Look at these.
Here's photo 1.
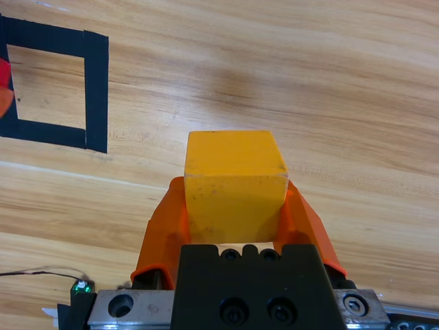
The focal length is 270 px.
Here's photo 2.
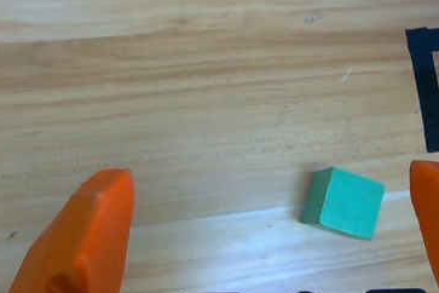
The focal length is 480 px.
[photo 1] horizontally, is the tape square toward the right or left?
left
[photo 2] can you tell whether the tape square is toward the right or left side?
right
